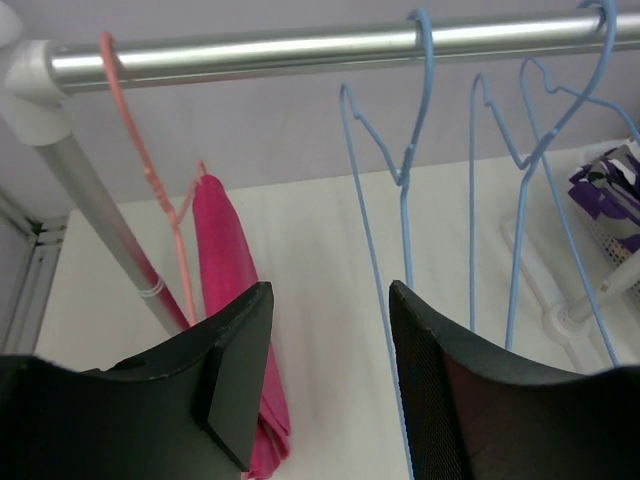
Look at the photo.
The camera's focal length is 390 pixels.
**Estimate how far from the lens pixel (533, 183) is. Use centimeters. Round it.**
Roughly 75 centimeters from the viewpoint.

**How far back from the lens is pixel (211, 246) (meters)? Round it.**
0.37 meters.

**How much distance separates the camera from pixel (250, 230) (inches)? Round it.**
Roughly 27 inches from the viewpoint.

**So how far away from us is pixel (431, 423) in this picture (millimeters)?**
Depth: 85 millimeters.

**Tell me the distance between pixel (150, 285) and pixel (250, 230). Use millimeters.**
It's about 361 millimeters.

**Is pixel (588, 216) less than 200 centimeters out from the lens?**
yep

